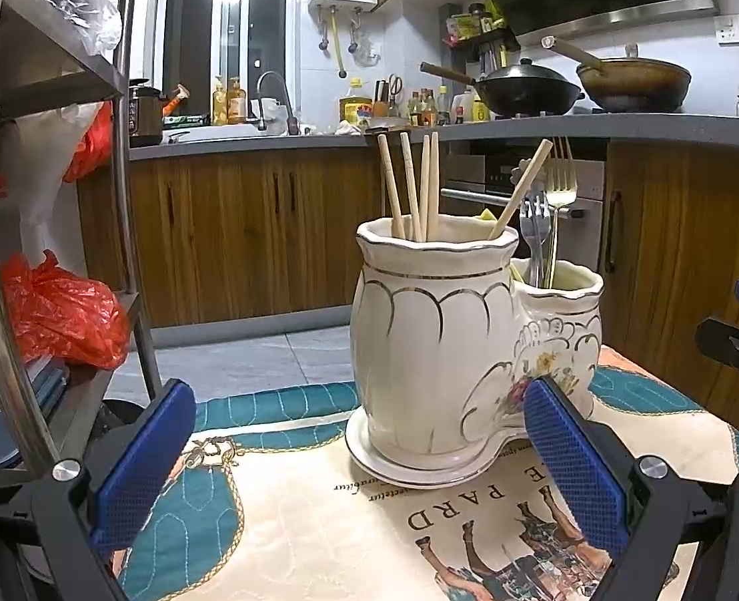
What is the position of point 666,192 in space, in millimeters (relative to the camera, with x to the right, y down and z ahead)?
(487, -164, 525)

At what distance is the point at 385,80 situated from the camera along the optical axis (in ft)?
6.36

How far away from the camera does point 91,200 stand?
1.21 m

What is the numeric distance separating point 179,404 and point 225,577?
131 millimetres

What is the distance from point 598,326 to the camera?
233 millimetres

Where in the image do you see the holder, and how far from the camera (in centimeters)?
(427,354), 18.7 centimeters

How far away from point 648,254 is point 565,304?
0.52 m

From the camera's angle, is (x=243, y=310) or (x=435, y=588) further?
(x=243, y=310)

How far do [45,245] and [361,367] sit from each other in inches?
45.97

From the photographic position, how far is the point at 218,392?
1238 millimetres

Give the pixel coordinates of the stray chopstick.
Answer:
(521, 189)

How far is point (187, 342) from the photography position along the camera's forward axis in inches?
59.63

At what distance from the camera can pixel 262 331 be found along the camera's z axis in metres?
1.61

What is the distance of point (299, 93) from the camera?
188.3 cm

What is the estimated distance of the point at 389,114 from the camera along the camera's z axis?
1866 millimetres

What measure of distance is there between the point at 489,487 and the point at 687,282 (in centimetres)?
53.8

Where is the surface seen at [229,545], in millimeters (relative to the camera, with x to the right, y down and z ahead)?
(-72, 131, 181)

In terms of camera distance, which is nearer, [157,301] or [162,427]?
[162,427]

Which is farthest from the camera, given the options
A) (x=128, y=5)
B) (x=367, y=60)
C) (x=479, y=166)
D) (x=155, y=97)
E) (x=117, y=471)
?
(x=367, y=60)
